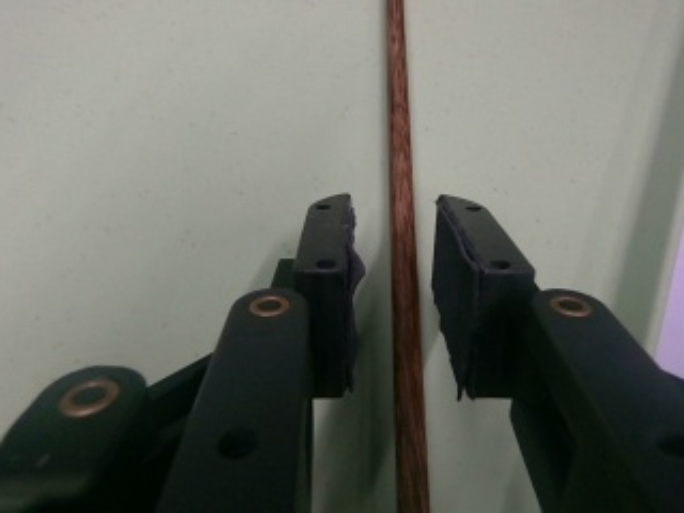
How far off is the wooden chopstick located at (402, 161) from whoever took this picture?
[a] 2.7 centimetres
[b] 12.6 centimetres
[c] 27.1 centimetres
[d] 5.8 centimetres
[b]
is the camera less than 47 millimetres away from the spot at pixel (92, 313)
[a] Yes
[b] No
[b]
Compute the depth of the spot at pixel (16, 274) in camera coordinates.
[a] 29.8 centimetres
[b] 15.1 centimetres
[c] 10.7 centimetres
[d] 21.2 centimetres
[c]
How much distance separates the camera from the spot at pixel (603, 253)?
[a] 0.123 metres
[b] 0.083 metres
[a]
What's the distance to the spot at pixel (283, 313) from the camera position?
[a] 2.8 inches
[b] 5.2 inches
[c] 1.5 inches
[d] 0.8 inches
[a]
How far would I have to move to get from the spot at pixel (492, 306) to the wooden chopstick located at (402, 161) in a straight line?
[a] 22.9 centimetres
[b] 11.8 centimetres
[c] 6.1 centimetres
[c]
